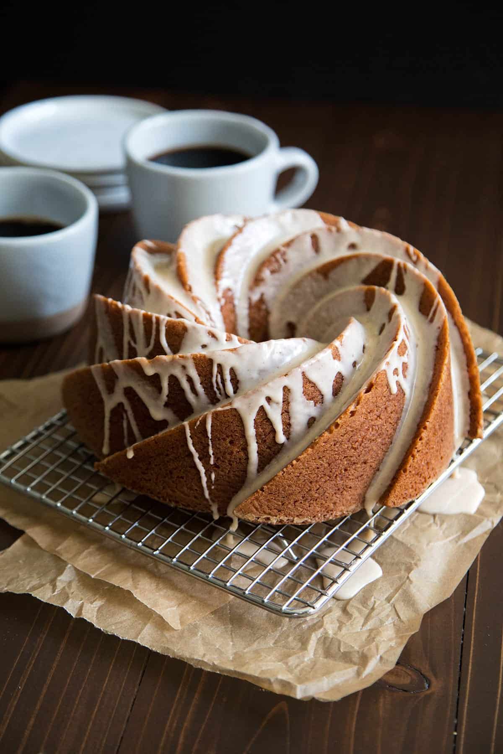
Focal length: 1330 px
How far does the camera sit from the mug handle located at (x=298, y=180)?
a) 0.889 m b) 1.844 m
a
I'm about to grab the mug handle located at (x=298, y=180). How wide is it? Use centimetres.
2.7 cm
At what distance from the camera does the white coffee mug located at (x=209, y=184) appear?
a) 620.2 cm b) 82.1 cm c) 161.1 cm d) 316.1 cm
b
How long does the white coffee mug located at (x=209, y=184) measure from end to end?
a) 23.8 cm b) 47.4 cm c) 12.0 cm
c
